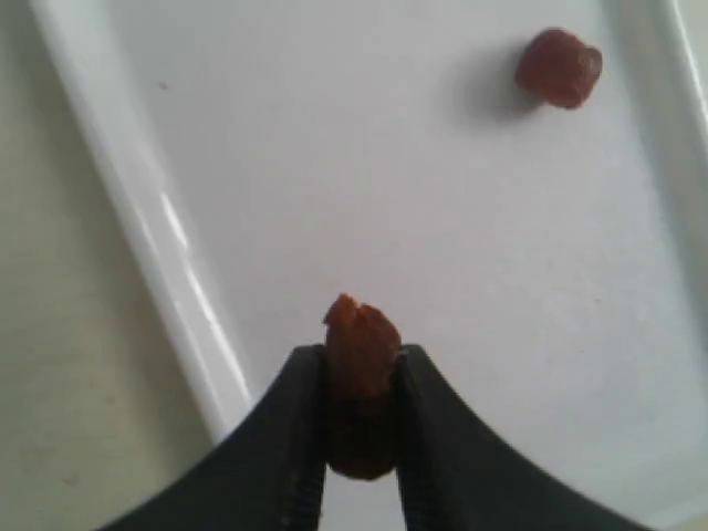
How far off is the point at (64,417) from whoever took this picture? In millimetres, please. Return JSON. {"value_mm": 185}
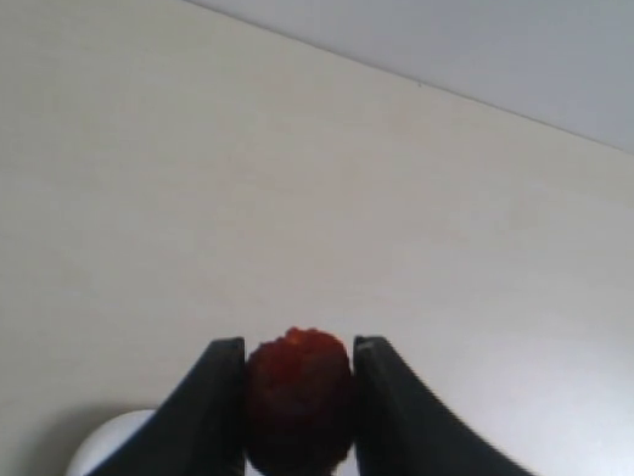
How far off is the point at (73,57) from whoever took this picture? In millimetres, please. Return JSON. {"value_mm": 280}
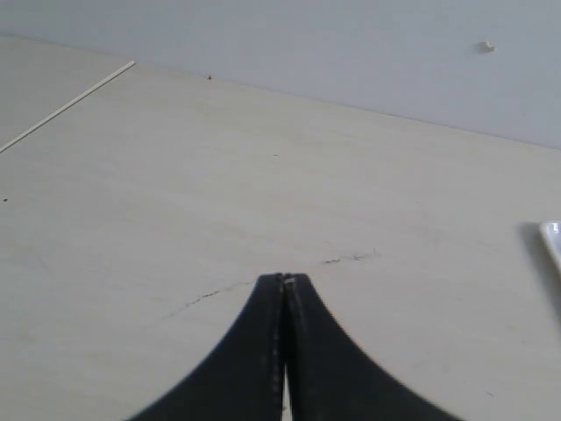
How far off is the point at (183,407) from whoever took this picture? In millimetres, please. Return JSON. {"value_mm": 61}
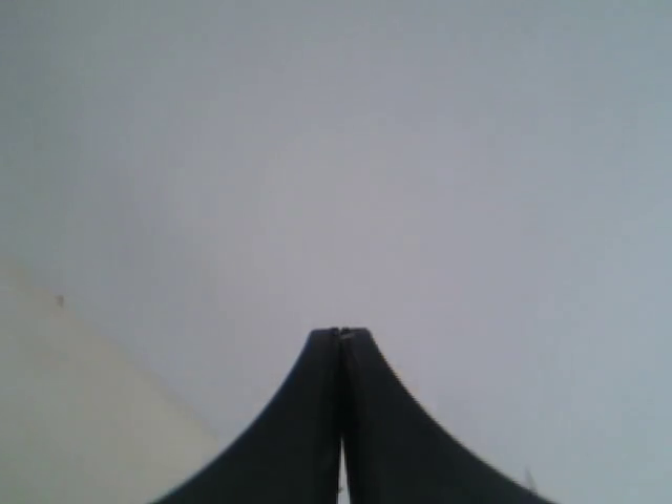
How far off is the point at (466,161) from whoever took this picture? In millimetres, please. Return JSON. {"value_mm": 518}
